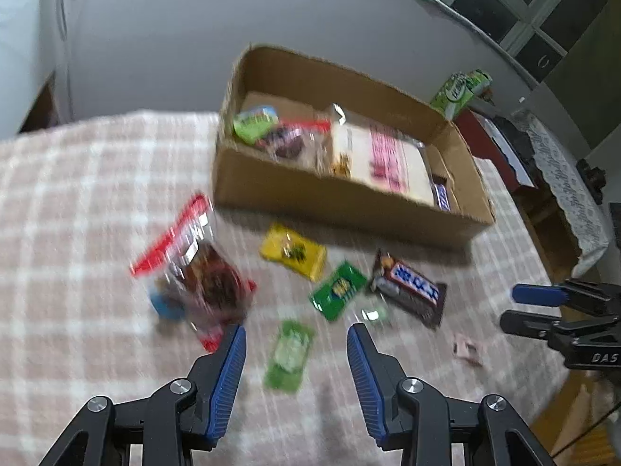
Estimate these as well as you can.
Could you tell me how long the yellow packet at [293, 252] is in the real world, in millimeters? I'd put the yellow packet at [293, 252] at 49 millimeters.
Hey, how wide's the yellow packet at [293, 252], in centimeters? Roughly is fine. roughly 3 centimeters
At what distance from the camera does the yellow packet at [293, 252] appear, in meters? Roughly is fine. About 0.21 meters.
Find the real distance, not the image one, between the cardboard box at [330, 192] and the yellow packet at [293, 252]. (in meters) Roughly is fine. Estimated: 0.05 meters.
